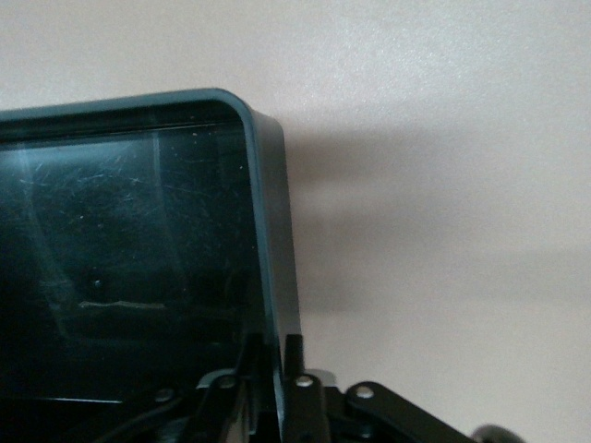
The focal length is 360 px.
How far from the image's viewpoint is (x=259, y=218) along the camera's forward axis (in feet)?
0.443

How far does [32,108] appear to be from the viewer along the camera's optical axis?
0.135 meters

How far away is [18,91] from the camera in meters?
0.240

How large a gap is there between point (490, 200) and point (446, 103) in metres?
0.064

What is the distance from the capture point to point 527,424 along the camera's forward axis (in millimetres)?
251

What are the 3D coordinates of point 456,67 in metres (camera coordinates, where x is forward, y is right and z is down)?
(0.196, 0.088, -0.086)

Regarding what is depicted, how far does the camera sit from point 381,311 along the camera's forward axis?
9.63 inches

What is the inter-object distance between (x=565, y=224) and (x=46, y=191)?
34.7 centimetres

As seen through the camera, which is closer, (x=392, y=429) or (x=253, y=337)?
(x=392, y=429)

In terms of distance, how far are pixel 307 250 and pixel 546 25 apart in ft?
0.597

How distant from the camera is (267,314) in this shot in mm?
142

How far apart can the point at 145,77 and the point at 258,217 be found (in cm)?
15.0

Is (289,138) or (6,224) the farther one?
(6,224)

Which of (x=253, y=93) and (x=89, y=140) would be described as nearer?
(x=253, y=93)

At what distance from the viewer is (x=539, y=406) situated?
24.6cm

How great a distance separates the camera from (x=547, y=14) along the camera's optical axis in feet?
0.602

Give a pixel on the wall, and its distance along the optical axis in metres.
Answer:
(269, 232), 0.142 metres

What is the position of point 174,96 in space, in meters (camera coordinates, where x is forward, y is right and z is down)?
(0.125, -0.043, -0.045)
